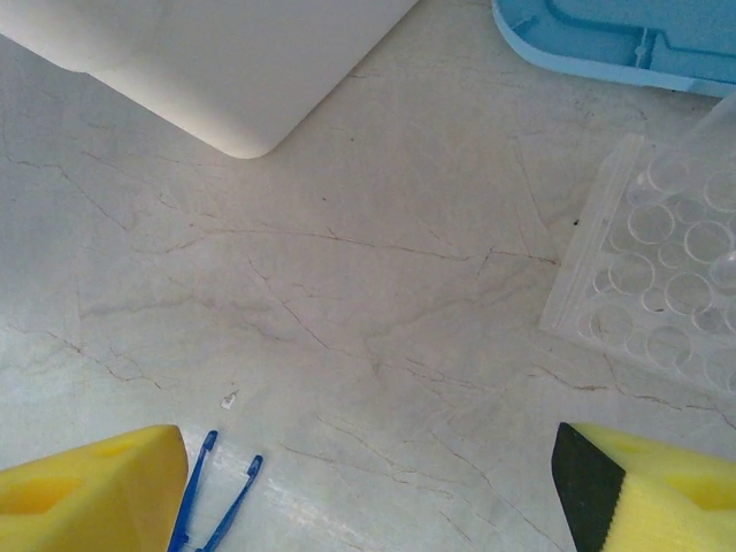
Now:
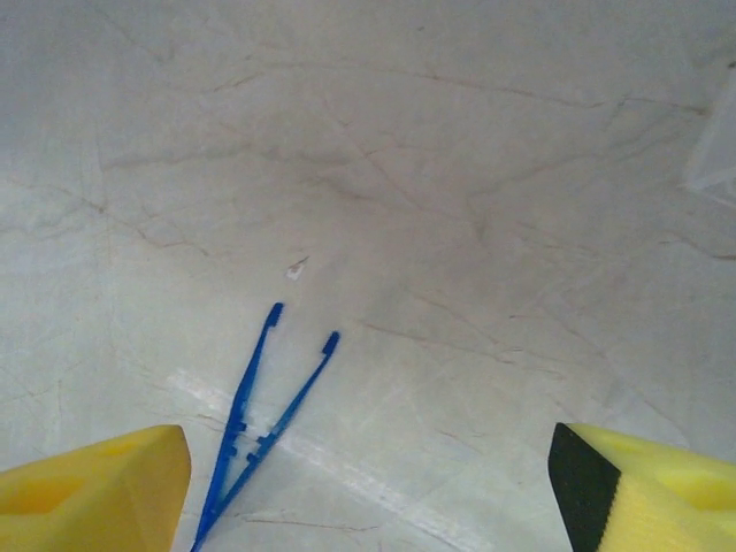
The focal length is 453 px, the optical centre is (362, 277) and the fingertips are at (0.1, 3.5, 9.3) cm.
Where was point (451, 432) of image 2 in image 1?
[358, 546]
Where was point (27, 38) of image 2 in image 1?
[29, 213]
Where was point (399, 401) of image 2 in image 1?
[314, 517]
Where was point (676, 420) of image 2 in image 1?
[553, 537]
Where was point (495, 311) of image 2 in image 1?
[391, 436]
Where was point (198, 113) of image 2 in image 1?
[154, 271]
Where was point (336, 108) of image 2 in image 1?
[258, 265]
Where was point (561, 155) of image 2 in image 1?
[441, 301]
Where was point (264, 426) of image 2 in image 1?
[203, 537]
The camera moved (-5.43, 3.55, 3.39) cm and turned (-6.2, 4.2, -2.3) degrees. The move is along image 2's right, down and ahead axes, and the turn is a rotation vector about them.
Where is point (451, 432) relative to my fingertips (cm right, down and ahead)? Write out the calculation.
In image 1: (358, 546)
Lens distortion: small
With the camera's turn undone = (358, 546) rotated by (6.2, -4.2, 2.3) degrees = (317, 483)
Disparity in x = 317 - 451 = -134 px
Pixels from centre = 317 - 362 = -45 px
Depth = (focal length · move right - pixels from centre · move ahead) / disparity = (453 · (-5.43) - (-45) · 3.39) / (-134) = (-2459.79 - (-152.55)) / (-134) = -2307.24 / (-134) = 17.2 cm
Right of the camera = (x - centre x) · depth / focal length = (451 - 362) · 17.2 / 453 = 3.4 cm
Down from the camera = (y - centre y) · depth / focal length = (432 - 277) · 17.2 / 453 = 5.9 cm
From the fingertips = (right, down, depth) - fingertips = (3.4, 5.9, 17.2) - (0.1, 3.5, 9.3) = (3.3, 2.4, 7.9) cm
Between the fingers? no
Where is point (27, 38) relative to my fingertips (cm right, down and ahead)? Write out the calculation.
In image 1: (29, 213)
Lens distortion: small
With the camera's turn undone = (29, 213) rotated by (6.2, -4.2, 2.3) degrees = (-30, 141)
Disparity in y = 141 - 38 = 103 px
Pixels from centre = 141 - 277 = -136 px
Depth = (focal length · move down - pixels from centre · move ahead) / disparity = (453 · 3.55 - (-136) · 3.39) / 103 = (1608.15 - (-461.04)) / 103 = 2069.19 / 103 = 20.1 cm
Right of the camera ≈ -15.0 cm
Down from the camera ≈ -10.7 cm
From the fingertips = (right, down, depth) - fingertips = (-15.0, -10.7, 20.1) - (0.1, 3.5, 9.3) = (-15.1, -14.2, 10.8) cm
Between the fingers? no
